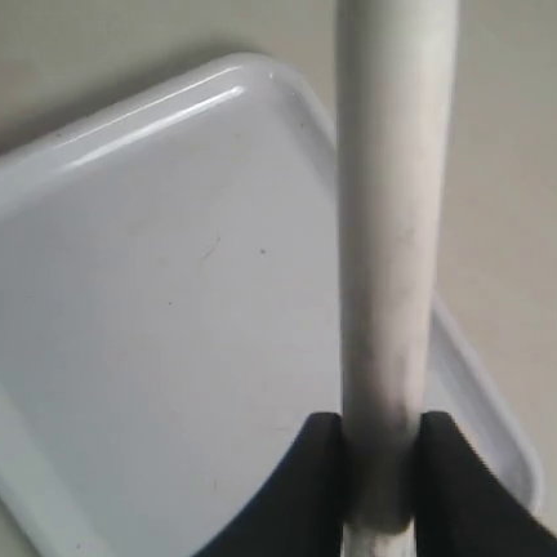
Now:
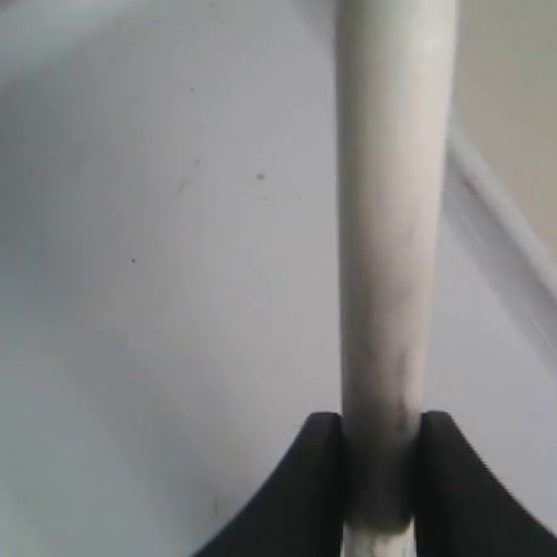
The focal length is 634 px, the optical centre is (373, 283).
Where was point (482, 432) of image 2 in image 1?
hidden
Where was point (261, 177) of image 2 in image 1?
[260, 255]
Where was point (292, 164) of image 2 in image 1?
[282, 247]
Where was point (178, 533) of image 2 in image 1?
[188, 510]
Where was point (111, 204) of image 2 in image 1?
[153, 269]
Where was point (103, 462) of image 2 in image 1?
[135, 456]
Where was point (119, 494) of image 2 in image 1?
[145, 480]
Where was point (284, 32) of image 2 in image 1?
[280, 160]
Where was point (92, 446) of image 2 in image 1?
[127, 444]
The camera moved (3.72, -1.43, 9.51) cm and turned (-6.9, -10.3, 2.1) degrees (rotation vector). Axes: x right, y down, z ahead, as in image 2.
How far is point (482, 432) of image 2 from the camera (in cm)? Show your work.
Match in image 1: hidden, so can't triangulate
Depth by eye ≈ 21.9 cm
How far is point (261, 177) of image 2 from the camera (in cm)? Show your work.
Match in image 1: (260, 255)
Lens distortion: small
Without the rotation = (260, 255) rotated by (6.9, 10.3, -2.1) degrees = (372, 181)
Disparity in x = 372 - 261 = 111 px
Pixels from centre = 372 - 373 = -1 px
Depth = (focal length * move right - pixels from centre * move ahead) / disparity = (634 * 3.72 - (-1) * 9.51) / 111 = (2358.48 - (-9.51)) / 111 = 2367.99 / 111 = 21.3 cm
